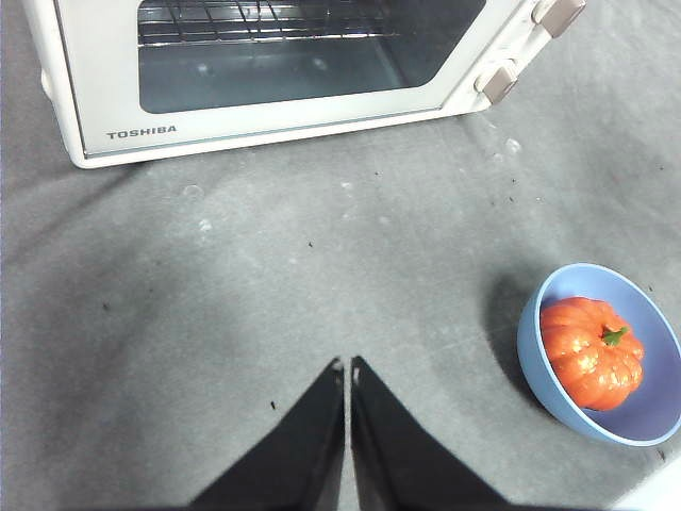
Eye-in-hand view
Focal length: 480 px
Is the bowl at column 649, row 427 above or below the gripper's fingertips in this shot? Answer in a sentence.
The bowl at column 649, row 427 appears below the gripper's fingertips in the shot.
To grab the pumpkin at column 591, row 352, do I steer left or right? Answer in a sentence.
It's right for the pumpkin at column 591, row 352.
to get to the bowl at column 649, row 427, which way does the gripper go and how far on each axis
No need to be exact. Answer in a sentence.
Go 0.21 meters right, 0.16 meters down and 0.18 meters forward.
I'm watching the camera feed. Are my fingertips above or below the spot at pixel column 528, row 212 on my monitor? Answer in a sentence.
In the 2D image, the fingertips are below the spot at pixel column 528, row 212.
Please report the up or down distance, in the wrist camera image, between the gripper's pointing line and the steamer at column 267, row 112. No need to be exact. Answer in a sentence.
The steamer at column 267, row 112 is 0.05 meters up.
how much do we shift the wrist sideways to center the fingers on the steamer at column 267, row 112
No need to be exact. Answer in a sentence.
It comes to 0.06 meters left.
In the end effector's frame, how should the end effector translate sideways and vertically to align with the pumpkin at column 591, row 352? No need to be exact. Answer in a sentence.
The alignment correction needed for the pumpkin at column 591, row 352 in the tool frame is 0.17 meters right and 0.11 meters down.
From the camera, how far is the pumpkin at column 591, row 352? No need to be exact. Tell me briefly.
Depth: 0.35 meters.
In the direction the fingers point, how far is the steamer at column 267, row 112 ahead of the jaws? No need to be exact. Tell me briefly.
Still 0.25 meters.
